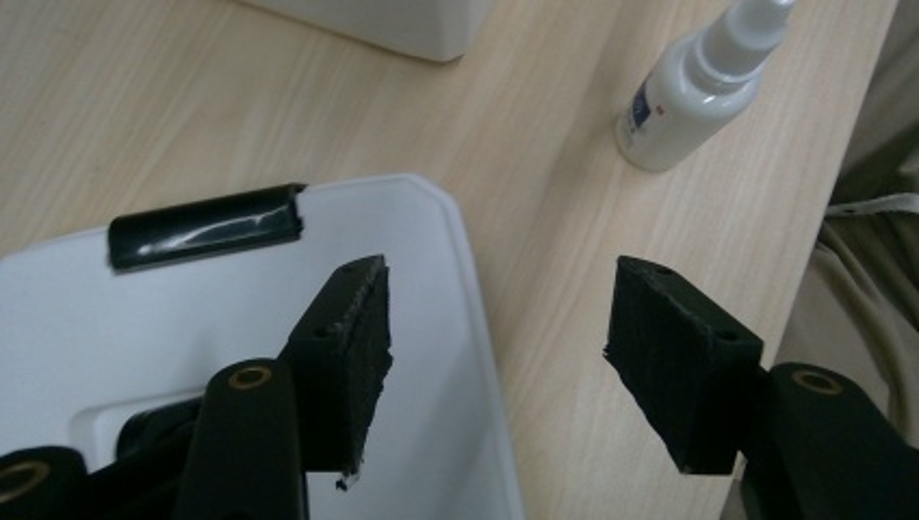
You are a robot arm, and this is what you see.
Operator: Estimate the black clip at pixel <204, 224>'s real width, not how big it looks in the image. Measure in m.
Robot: Around 0.019 metres across.
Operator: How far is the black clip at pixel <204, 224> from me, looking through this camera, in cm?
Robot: Approximately 16.4 centimetres.
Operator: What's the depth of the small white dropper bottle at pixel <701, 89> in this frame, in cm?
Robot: I'd say 13.8 centimetres.
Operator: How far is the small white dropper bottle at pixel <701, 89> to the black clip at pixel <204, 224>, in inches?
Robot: Looks like 6.6 inches.
